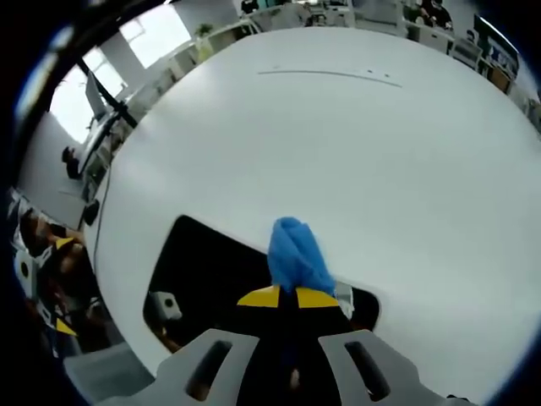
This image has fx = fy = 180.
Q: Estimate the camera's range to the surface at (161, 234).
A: That's 19.5 centimetres.
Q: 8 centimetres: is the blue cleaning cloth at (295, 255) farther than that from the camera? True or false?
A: True
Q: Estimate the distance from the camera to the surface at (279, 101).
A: Approximately 24.3 centimetres.
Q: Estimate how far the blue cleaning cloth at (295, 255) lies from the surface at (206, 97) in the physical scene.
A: Straight line: 39.4 centimetres.
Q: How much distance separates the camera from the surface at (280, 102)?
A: About 24.1 centimetres from the camera.
